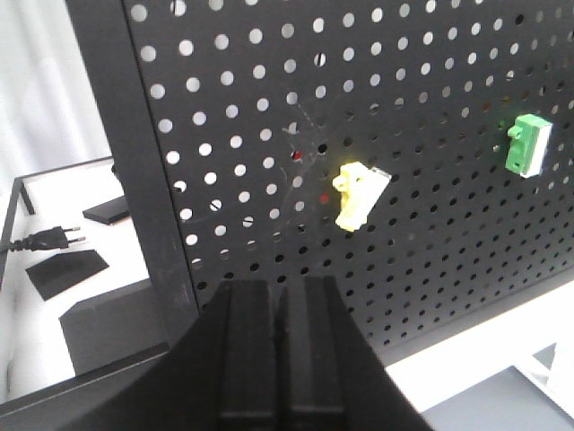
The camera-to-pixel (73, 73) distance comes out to 34.8 inches.
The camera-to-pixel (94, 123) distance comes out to 37.1 inches.
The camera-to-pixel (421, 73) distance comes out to 9.6 inches.
